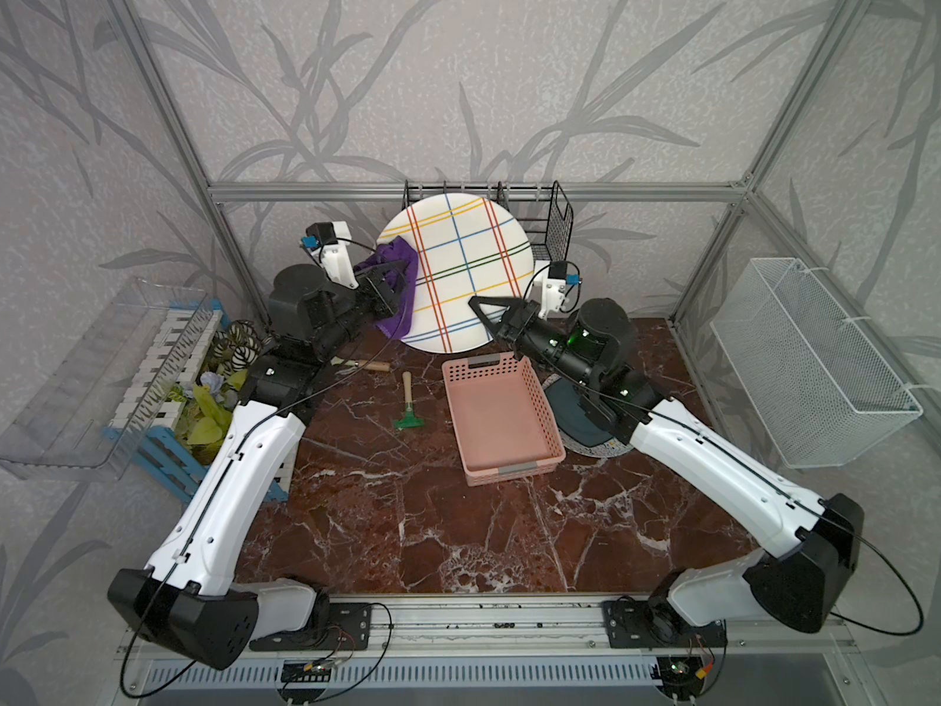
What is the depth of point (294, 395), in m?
0.46
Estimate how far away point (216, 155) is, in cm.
90.8
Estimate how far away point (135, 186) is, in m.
0.78
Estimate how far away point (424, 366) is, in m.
1.12
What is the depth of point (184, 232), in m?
0.91
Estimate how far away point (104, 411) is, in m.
0.71
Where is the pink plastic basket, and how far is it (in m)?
(502, 416), 1.002 m
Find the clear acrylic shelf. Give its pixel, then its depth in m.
(103, 389), 0.709 m
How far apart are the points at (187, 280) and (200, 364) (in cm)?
25.0
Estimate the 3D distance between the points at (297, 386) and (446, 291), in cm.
27.5
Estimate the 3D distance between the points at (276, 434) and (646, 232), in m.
0.99
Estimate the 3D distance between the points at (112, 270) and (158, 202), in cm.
18.7
